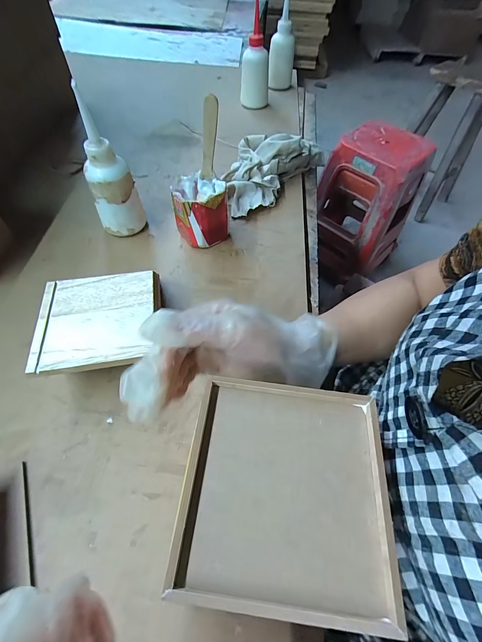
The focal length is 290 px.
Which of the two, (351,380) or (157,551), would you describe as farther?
(351,380)

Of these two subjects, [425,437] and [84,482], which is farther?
[84,482]

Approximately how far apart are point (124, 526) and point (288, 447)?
0.163 m

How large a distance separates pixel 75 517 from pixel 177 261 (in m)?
0.298

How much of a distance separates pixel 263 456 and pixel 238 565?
0.053 m

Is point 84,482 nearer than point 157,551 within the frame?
No

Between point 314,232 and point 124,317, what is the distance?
0.318 meters

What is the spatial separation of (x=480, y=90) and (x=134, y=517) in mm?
1971

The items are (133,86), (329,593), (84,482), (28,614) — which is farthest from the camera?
(133,86)

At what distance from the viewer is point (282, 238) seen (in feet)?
1.407

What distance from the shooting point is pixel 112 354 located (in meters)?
0.259

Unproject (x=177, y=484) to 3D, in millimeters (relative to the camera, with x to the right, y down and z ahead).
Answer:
(-56, 143, 254)

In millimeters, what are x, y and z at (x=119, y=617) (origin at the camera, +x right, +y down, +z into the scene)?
(-86, 209, 203)

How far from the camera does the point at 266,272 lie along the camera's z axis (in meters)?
0.395

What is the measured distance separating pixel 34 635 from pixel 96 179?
0.393m

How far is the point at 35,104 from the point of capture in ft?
2.114

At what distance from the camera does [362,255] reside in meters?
1.178

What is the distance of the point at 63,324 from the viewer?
27.4 cm

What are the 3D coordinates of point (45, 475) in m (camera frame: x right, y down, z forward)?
(-0.172, 0.136, 0.255)

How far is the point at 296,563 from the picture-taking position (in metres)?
0.148

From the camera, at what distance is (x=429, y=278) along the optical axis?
0.974ft

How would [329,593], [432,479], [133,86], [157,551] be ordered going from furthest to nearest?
[133,86]
[157,551]
[432,479]
[329,593]

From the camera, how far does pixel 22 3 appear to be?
0.505 metres
